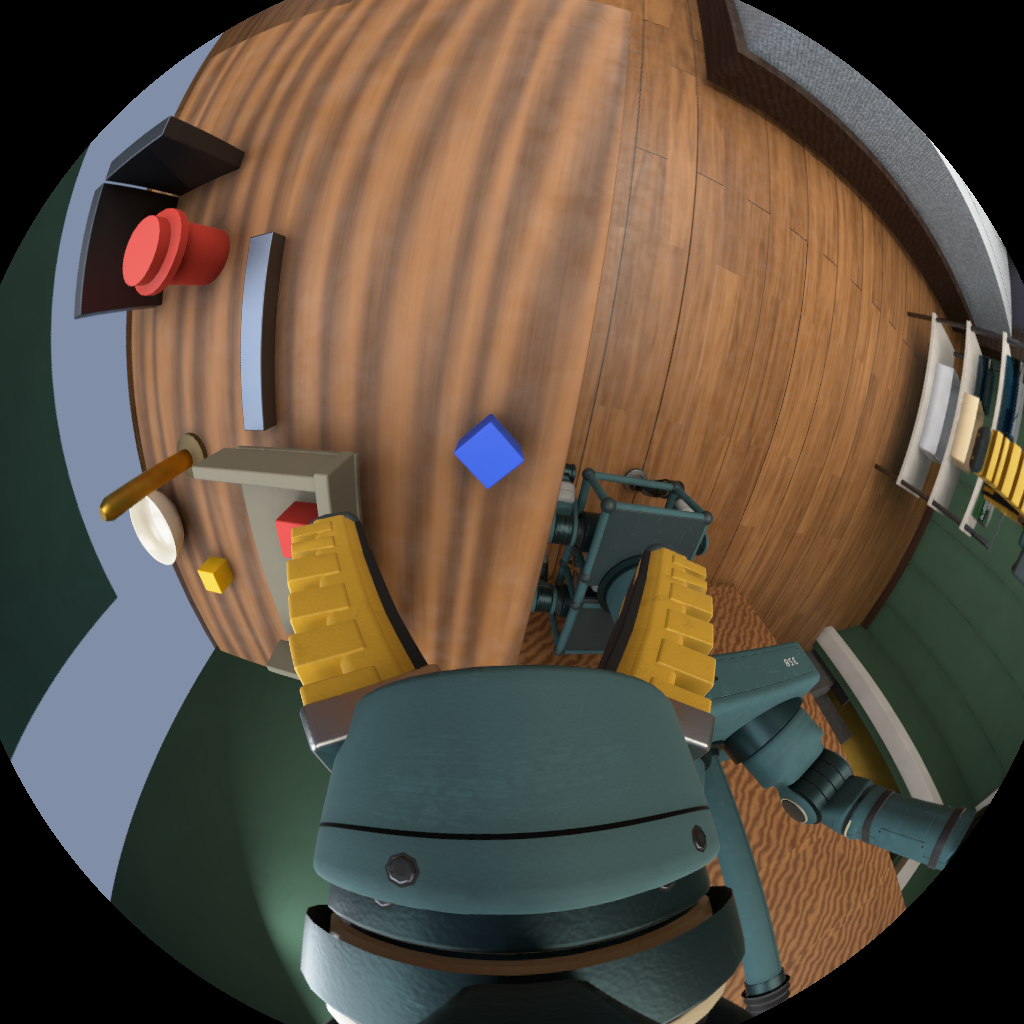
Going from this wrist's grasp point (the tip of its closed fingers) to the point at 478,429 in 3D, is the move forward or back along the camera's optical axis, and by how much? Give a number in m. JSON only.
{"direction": "forward", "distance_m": 0.160}

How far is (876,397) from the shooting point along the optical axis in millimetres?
993

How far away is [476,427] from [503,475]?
5.0 centimetres

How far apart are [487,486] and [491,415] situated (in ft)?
0.21

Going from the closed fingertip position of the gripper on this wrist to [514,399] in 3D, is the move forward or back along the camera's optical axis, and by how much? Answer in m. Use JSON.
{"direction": "forward", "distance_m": 0.178}

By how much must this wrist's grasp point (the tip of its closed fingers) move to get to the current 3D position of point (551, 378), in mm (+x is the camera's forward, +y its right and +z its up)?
(170, 39, 141)

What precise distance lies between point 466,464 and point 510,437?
48 mm

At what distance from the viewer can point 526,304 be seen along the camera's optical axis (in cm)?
25.3

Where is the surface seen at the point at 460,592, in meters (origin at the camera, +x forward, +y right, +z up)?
(0.398, -0.062, -0.097)

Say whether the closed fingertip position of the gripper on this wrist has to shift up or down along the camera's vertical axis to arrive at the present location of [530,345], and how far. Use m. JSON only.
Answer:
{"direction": "up", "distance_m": 0.167}

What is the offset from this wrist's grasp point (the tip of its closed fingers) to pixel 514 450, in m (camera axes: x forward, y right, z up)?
(0.162, 0.005, 0.072)

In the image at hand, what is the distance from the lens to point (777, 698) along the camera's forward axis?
0.34m

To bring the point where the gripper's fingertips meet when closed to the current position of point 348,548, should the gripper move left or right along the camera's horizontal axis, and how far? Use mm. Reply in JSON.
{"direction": "left", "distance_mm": 43}

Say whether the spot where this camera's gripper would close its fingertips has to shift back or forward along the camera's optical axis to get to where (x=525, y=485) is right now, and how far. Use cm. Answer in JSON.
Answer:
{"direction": "forward", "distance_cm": 21.9}

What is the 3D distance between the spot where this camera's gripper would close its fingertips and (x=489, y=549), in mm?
255

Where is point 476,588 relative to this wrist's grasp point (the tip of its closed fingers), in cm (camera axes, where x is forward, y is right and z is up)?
(27.9, -3.9, -7.1)

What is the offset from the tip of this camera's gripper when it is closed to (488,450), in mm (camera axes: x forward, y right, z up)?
(161, -16, 72)

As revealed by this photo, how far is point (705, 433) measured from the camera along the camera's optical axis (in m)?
1.11

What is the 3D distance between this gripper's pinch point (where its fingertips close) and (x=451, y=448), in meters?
0.22

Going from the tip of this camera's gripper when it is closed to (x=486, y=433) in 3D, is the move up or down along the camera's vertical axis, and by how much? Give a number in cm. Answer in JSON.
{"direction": "up", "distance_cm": 8.5}
